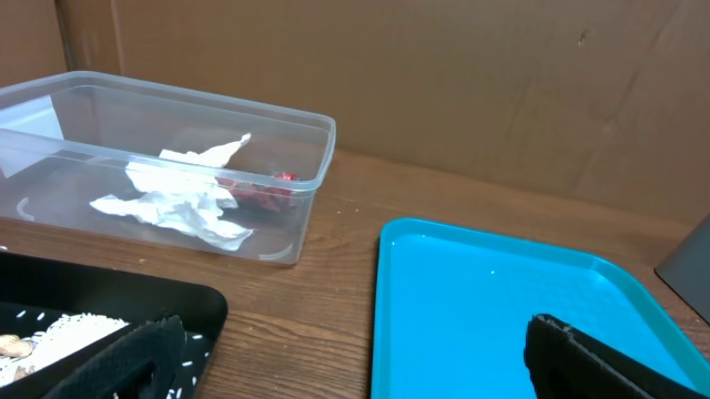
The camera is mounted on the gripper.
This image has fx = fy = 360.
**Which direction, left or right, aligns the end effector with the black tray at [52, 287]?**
left

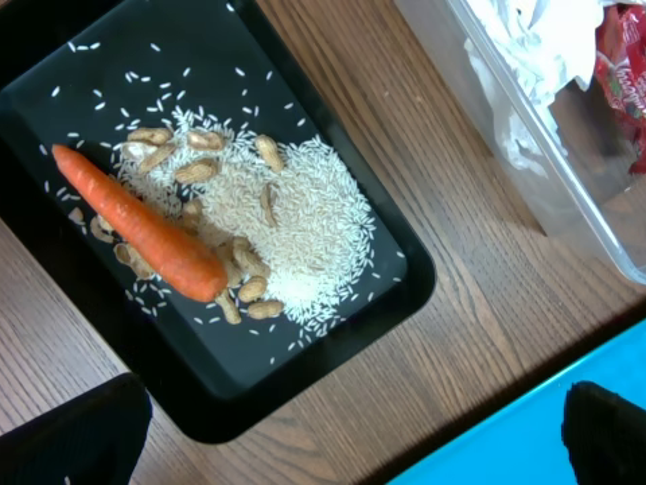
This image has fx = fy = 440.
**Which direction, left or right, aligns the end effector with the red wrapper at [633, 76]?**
right

